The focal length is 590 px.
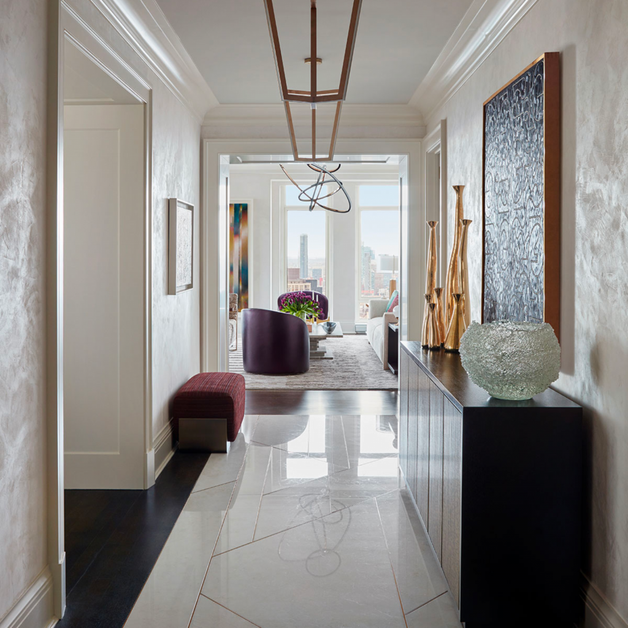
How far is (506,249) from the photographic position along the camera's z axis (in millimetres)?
2895

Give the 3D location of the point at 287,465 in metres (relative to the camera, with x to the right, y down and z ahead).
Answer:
(-0.17, 0.99, 3.88)

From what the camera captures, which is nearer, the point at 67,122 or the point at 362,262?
the point at 67,122

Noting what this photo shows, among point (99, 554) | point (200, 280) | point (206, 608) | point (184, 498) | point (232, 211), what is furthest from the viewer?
point (232, 211)

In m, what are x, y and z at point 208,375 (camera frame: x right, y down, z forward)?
(-0.84, 0.48, 4.67)

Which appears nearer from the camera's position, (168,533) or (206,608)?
(206,608)

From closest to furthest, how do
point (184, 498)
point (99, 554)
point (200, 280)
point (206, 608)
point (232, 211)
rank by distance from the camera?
1. point (206, 608)
2. point (99, 554)
3. point (184, 498)
4. point (200, 280)
5. point (232, 211)

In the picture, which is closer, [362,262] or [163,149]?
[163,149]

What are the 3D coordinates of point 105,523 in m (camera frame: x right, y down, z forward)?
(-1.05, 1.05, 2.97)

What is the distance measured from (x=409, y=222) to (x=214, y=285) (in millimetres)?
1854

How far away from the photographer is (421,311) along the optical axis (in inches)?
211

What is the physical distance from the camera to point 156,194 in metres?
3.65

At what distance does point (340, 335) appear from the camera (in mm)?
8375

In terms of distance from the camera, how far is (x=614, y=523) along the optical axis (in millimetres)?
1887

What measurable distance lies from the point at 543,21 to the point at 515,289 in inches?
45.4

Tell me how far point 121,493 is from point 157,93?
243cm

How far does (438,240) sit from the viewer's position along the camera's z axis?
4.82 m

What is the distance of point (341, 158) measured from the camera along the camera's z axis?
542 centimetres

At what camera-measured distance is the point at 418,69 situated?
13.6 feet

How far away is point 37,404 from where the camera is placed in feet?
6.79

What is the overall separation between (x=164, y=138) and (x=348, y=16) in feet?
4.67

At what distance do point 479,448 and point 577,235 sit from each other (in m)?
0.87

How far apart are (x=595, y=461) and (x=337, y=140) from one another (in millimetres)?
3917
